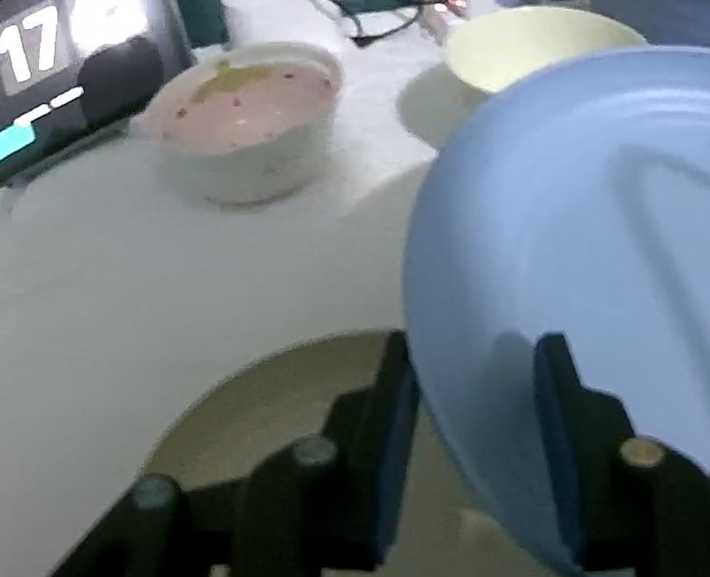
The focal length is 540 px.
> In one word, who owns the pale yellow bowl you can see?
Unknown
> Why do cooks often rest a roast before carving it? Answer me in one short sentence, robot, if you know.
Resting lets the juices settle back into the meat so that less runs out when it is cut.
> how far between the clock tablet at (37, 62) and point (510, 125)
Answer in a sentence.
I get 36.9 centimetres.
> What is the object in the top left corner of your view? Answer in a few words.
A dark device with a lit screen
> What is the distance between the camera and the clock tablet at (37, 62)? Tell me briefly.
33.9 centimetres.
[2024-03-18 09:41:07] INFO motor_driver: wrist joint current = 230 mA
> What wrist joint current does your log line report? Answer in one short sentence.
The log reports a wrist joint current of 230 mA.
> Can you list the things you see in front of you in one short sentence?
I see a blue plate, a beige plate, a pinkish bowl with red specks, a pale yellow bowl, a lit screen, a dark cable and my black gripper on a white surface.
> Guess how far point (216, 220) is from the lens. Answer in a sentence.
The depth is 30.7 centimetres.
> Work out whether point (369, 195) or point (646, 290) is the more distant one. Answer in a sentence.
Point (369, 195) is further.
